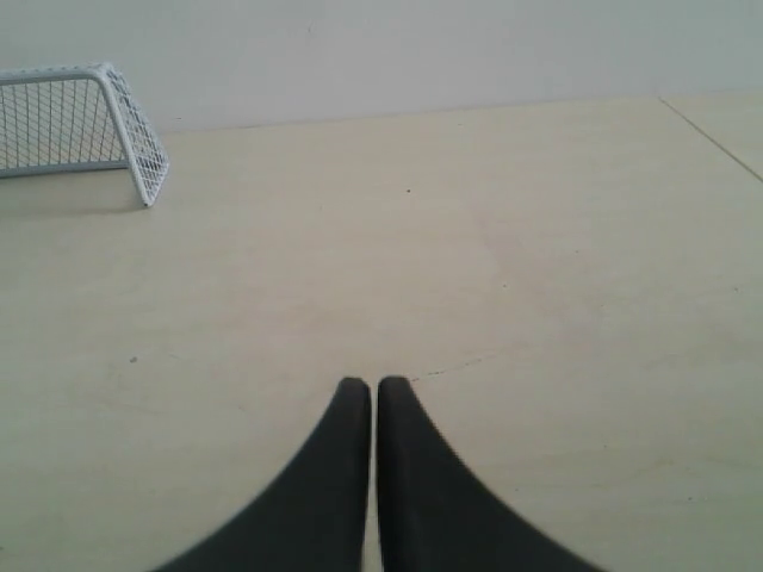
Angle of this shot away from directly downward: 52°
